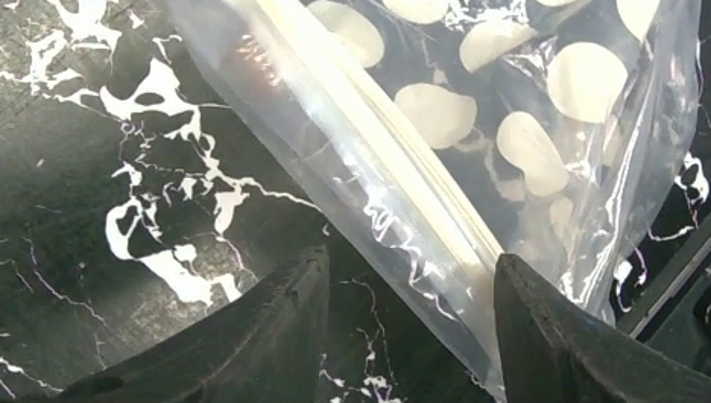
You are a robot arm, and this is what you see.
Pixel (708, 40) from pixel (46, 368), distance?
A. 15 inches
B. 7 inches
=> A. 15 inches
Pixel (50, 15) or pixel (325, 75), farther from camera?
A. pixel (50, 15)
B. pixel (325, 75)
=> A. pixel (50, 15)
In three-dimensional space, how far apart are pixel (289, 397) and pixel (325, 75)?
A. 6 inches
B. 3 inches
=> B. 3 inches
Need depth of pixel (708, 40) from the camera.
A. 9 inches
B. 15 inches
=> B. 15 inches
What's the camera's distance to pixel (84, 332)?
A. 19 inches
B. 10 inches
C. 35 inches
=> B. 10 inches
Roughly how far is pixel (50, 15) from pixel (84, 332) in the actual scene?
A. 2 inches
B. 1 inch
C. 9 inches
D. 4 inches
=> D. 4 inches
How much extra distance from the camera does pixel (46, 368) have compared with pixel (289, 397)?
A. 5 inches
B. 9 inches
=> A. 5 inches
